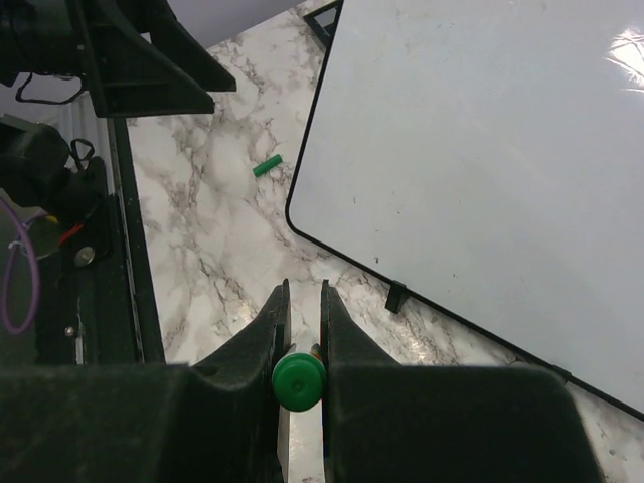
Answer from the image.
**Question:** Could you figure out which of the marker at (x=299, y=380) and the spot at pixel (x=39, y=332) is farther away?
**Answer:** The spot at pixel (x=39, y=332)

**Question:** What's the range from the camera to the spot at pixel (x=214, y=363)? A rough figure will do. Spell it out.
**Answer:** Eight centimetres

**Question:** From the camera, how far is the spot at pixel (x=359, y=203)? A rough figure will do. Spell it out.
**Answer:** Thirty-nine centimetres

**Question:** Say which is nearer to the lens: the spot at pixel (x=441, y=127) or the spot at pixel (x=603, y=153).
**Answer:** The spot at pixel (x=603, y=153)

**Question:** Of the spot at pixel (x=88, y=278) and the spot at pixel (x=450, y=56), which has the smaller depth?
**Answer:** The spot at pixel (x=450, y=56)

